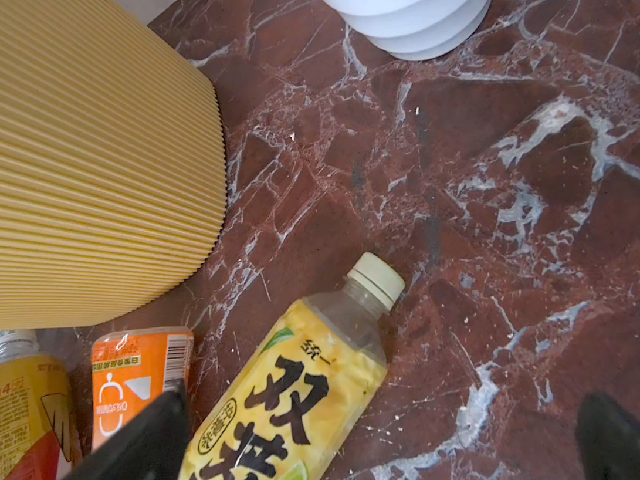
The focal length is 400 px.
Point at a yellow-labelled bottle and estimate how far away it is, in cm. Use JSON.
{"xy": [268, 439], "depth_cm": 17.6}
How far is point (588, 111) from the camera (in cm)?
22.3
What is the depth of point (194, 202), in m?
0.287
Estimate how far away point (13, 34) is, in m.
0.196
